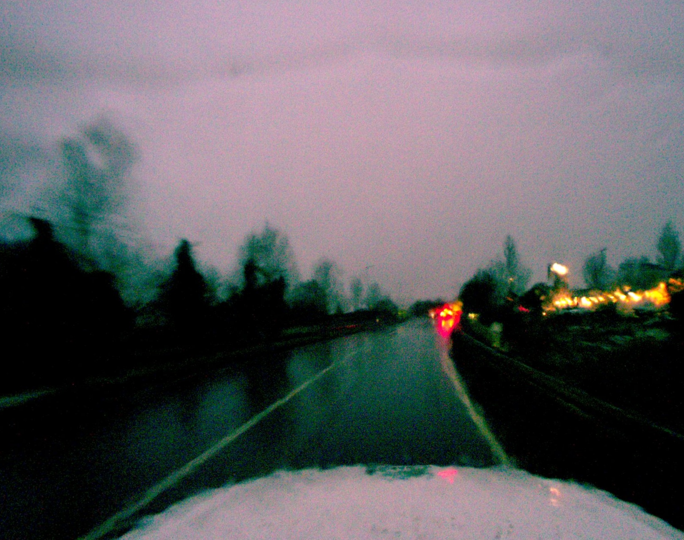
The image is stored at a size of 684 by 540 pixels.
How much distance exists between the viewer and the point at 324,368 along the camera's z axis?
35.4ft

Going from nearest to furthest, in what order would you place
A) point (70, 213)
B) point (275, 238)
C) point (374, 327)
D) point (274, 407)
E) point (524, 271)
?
point (274, 407) → point (70, 213) → point (524, 271) → point (275, 238) → point (374, 327)

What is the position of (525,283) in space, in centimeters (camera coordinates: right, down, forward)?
(1095, 81, 2310)

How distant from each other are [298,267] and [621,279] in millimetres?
36948

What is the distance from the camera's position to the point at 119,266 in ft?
45.7

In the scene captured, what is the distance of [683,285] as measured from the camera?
30.1m

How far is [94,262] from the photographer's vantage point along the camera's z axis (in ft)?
45.5

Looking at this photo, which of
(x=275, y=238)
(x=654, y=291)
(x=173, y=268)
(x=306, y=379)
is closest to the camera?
(x=306, y=379)

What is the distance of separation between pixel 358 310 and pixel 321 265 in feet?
49.9

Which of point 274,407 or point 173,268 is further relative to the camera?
point 173,268

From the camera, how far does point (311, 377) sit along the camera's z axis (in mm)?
9824

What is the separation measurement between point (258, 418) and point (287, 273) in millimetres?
22644

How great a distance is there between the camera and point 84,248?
1442cm

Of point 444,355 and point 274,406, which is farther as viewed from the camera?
point 444,355

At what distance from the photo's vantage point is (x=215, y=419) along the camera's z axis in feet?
20.1

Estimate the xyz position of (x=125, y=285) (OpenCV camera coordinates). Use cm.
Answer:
(-647, 55, 1325)

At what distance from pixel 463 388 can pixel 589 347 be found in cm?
1347

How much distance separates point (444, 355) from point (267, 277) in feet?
54.1

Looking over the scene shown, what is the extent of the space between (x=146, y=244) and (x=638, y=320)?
40.6 m

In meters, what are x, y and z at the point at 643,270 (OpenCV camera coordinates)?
(28.97, -0.04, 35.94)

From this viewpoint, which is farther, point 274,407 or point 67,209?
point 67,209

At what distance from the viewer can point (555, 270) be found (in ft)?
192

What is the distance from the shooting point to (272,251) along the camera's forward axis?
2768 cm
